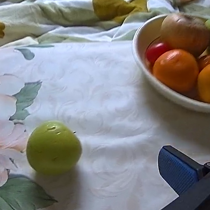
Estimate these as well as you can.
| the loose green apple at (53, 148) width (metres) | 0.052 |
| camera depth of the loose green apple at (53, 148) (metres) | 0.241 |
